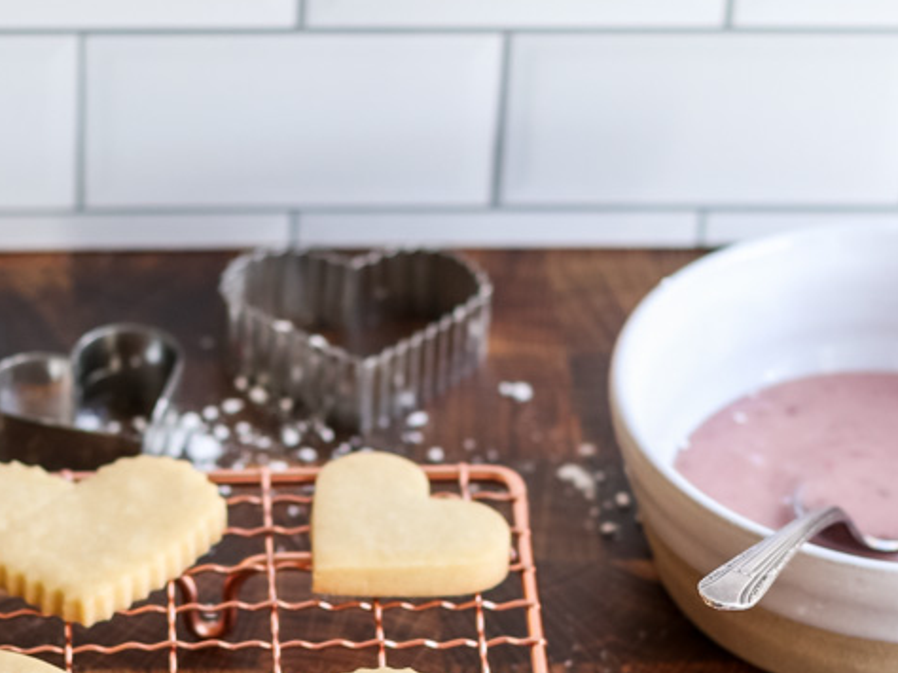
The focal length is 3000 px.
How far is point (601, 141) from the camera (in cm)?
95.2
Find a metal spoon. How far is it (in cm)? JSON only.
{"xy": [781, 552], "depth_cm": 77.3}
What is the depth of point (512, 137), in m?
0.947
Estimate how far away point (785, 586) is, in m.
0.783
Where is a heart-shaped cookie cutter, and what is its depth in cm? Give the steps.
Location: (357, 327)
Edges: (228, 325), (487, 328)
Span in pixels = sqrt((487 - 228)**2 + (328 - 325)**2) = 259 px
Real span ~ 8.0 cm
Depth = focal length * real span / span in pixels = 3000 * 8.0 / 259 = 92.7 cm
